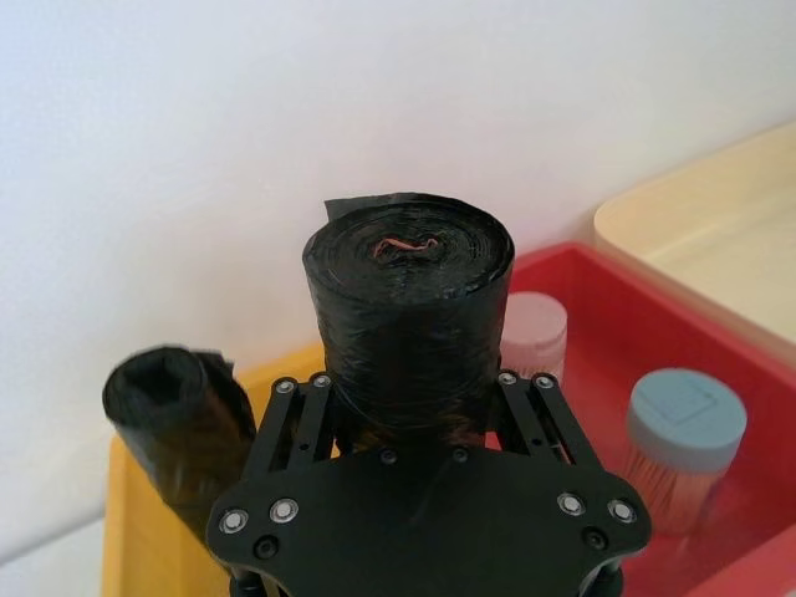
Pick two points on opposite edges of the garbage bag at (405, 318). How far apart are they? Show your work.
True span ≈ 4.8 cm
Edges: (318, 321), (503, 315)
Span in the image = √((503 - 318)² + (321 - 315)²) = 185 px
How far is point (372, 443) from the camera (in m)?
0.14
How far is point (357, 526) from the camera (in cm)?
10.1
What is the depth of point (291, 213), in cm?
30.0
